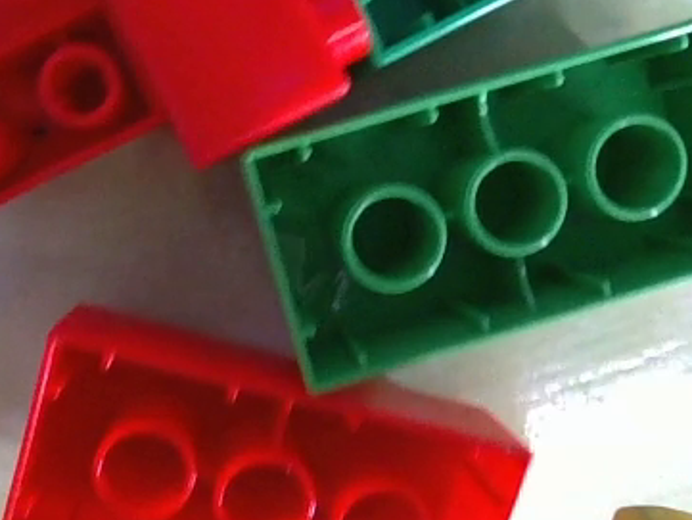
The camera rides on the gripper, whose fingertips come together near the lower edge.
Before grasping, in my camera's picture, do I need to go up or down to point straight at the green brick @ 518,200? Answer in a sentence.

It has to go up to point at the green brick @ 518,200.

whats the distance gripper tips -> the upturned red brick @ 263,484
Measure in centimeters. Tell me briefly.

About 0.5 centimeters from the upturned red brick @ 263,484.

For this image, determine the depth of the green brick @ 518,200. Measure in centimeters. Tell me briefly.

9.9 centimeters, roughly.

Is the green brick @ 518,200 further left than the gripper is?

No

